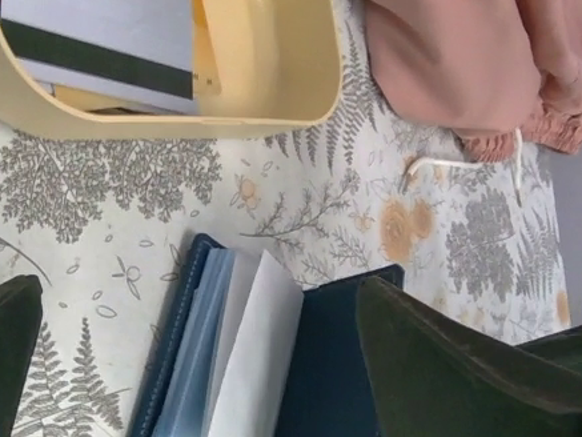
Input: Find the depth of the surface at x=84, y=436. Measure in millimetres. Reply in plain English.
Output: Around 216 mm.
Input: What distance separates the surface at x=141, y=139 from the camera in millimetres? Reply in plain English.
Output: Somewhere near 236 mm.
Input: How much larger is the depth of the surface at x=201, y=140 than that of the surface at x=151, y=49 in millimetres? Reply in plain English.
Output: The surface at x=201, y=140 sits 53 mm further back.
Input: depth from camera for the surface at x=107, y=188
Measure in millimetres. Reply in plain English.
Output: 234 mm or so.
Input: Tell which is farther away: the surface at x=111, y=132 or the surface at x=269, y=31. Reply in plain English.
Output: The surface at x=269, y=31 sits farther back.
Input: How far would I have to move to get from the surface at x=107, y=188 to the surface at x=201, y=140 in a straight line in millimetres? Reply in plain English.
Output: Looks like 62 mm.
